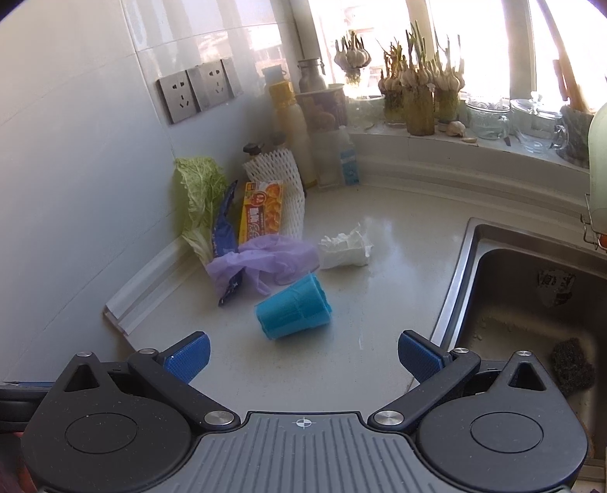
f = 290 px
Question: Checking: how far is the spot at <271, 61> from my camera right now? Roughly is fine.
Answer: 22 inches

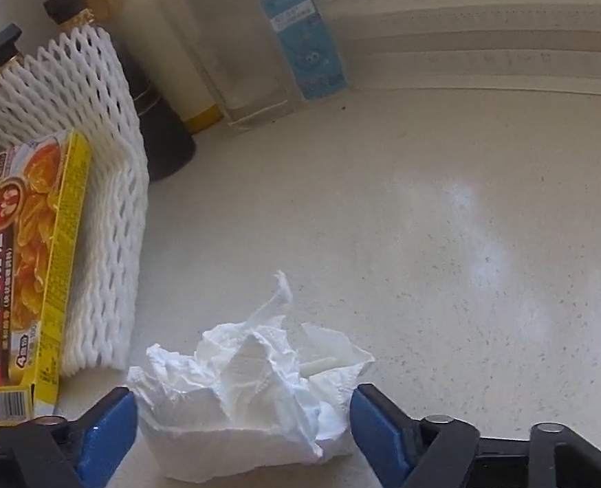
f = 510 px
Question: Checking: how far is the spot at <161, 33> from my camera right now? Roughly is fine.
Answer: 13 inches

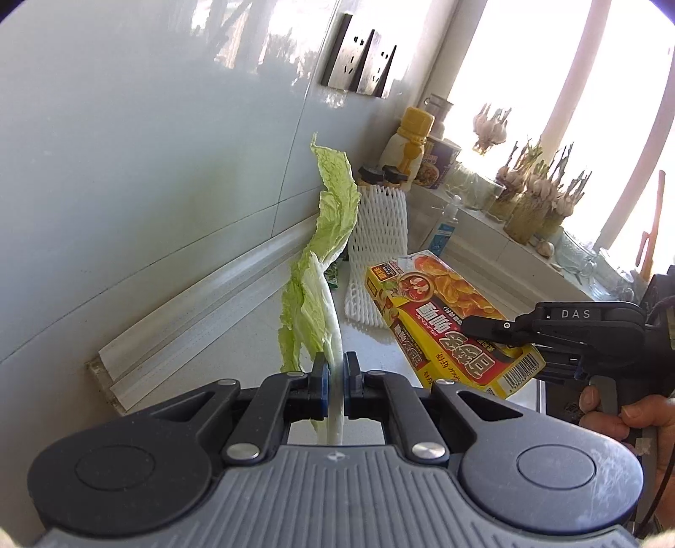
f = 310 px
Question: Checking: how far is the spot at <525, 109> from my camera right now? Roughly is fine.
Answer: 19 inches

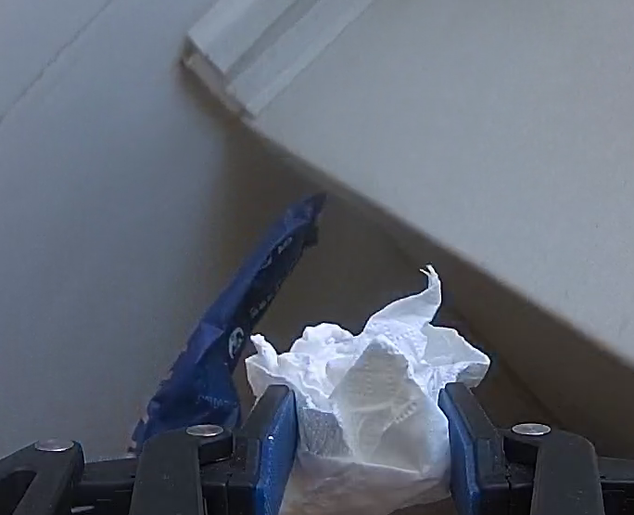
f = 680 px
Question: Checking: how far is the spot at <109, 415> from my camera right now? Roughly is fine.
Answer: 18 inches

